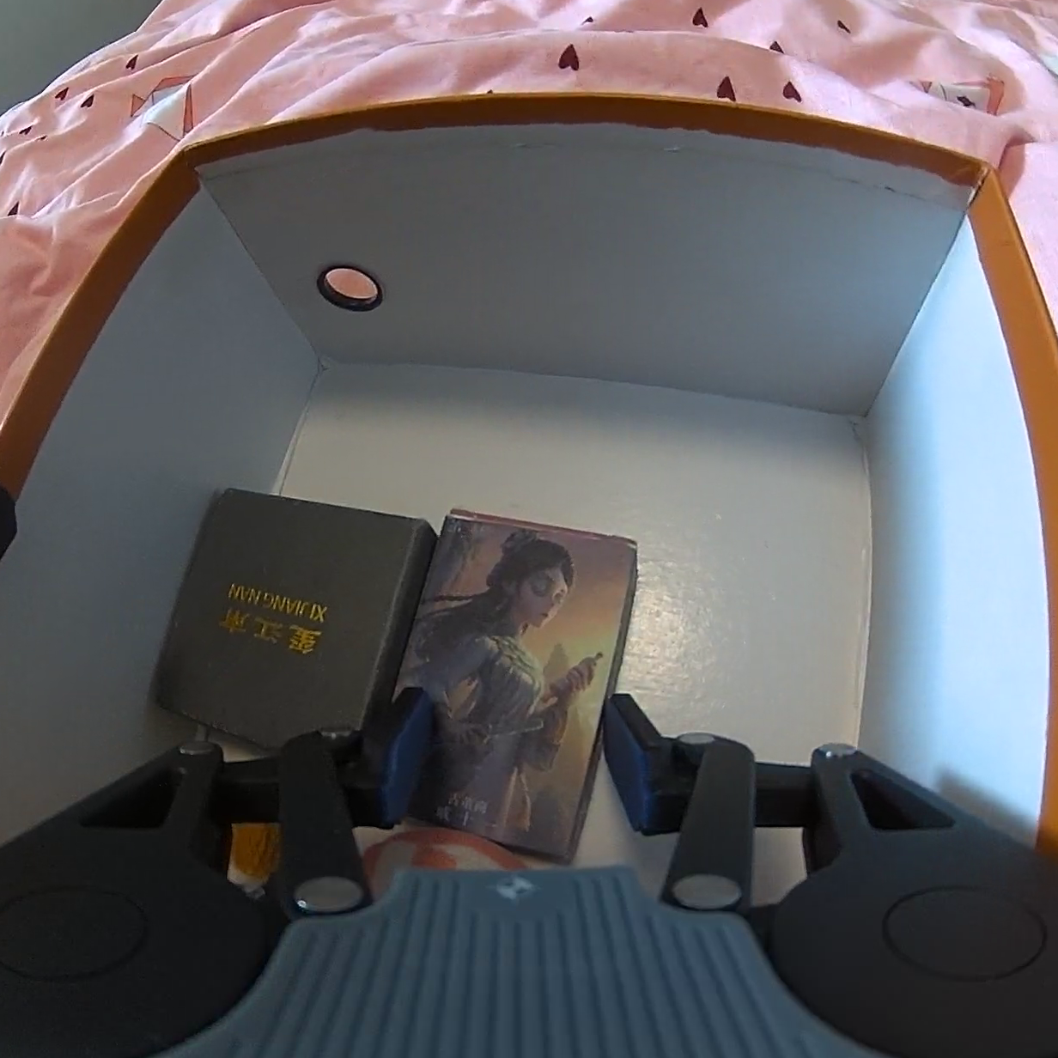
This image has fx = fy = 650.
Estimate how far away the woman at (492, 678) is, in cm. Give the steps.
Physical size ~ 8.3 cm
Edges: (433, 819), (551, 541)
Apparent size = sqrt((551 - 433)**2 + (819 - 541)**2) = 302 px
Distance = focal length * physical size / apparent size = 650 * 8.3 / 302 = 17.9 cm
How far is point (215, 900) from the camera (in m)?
0.05
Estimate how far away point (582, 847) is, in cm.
16.4
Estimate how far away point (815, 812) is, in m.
0.08
